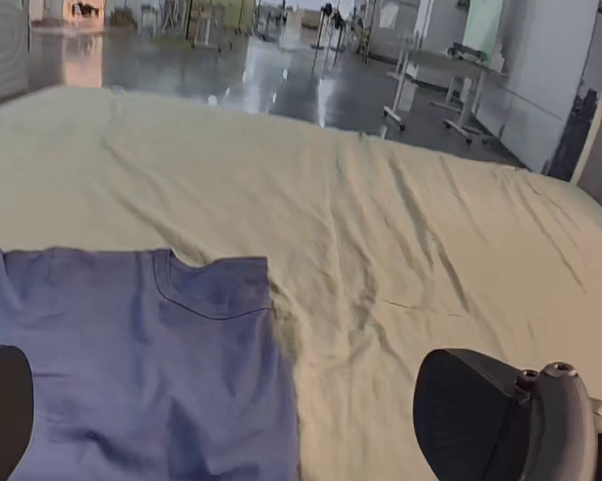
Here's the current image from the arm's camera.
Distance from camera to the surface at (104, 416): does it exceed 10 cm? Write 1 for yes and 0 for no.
1
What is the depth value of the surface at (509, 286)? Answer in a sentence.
Its depth is about 62.1 cm.
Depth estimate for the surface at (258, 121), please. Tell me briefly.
Maybe 105.0 cm.
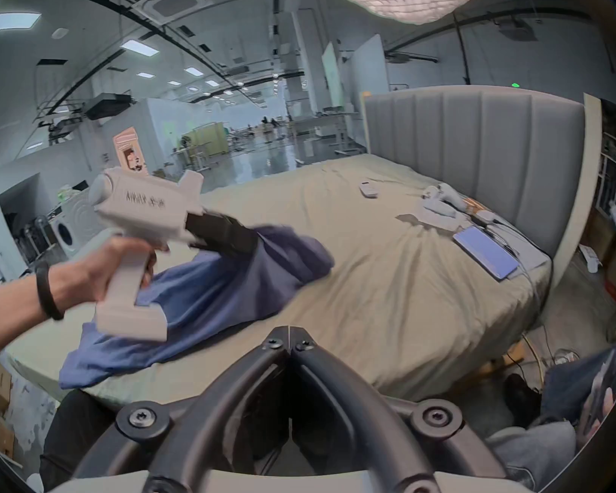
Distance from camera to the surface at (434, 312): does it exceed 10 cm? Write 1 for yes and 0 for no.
1
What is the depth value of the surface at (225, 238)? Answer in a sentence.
Its depth is about 25.5 cm.
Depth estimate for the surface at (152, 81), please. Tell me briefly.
Maybe 440.5 cm.
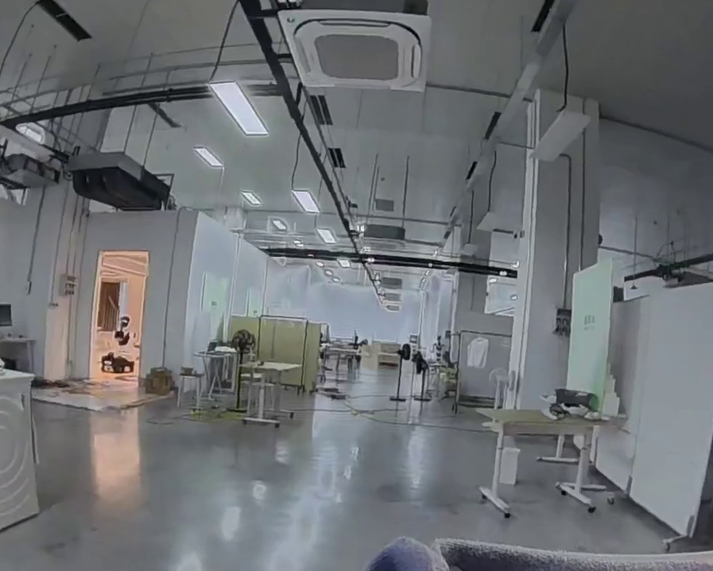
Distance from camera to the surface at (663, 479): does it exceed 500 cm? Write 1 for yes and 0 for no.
0
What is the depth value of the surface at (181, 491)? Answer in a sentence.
Its depth is about 301.8 cm.
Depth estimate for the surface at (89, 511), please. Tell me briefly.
Maybe 239.3 cm.
